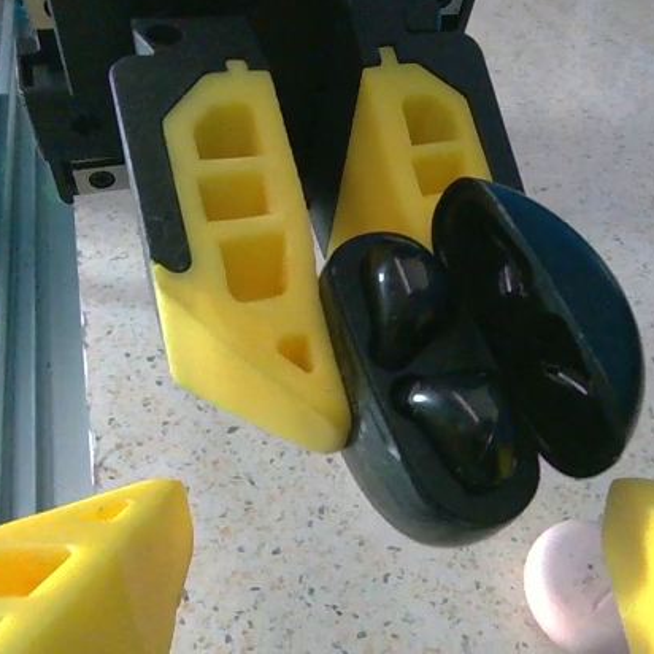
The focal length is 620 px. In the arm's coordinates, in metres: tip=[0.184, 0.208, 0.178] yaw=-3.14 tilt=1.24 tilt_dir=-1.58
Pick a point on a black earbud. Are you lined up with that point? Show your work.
Black earbud: at (459, 408)
Spot straight below the gripper: (395, 510)
Error right in the image: about 0.008 m
Error up in the image: about 0.006 m
Image right, in the arm's axes = (cos(yaw), sin(yaw)) = (cos(-3.14), sin(-3.14)) = (-1.000, -0.002)
Image up, in the arm's axes = (-sin(yaw), cos(yaw)) = (0.002, -1.000)
Move = error right * image right + error up * image up = 0.008 * (-1.000, -0.002) + 0.006 * (0.002, -1.000) = (-0.008, -0.006) m
Target = tip + move = (0.184, 0.208) + (-0.008, -0.006) = (0.176, 0.202) m
Length of the move = sqrt((-0.008)^2 + (-0.006)^2) = 0.010 m
Lined up (within 0.02 m)? 0.010 < 0.02, so yes
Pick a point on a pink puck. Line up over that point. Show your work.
Pink puck: at (569, 591)
Spot straight below the gripper: (395, 510)
Error right in the image: about 0.069 m
Error up in the image: about 0.037 m, ignoring height (the point only appears below the landing spot because of the viewpoint)
Image right, in the arm's axes = (cos(yaw), sin(yaw)) = (cos(-3.14), sin(-3.14)) = (-1.000, -0.002)
Image up, in the arm's axes = (-sin(yaw), cos(yaw)) = (0.002, -1.000)
Move = error right * image right + error up * image up = 0.069 * (-1.000, -0.002) + 0.037 * (0.002, -1.000) = (-0.069, -0.037) m
Target = tip + move = (0.184, 0.208) + (-0.069, -0.037) = (0.115, 0.171) m
Length of the move = sqrt((-0.069)^2 + (-0.037)^2) = 0.078 m
Lined up already (within 0.02 m)? 0.078 >= 0.02, so no
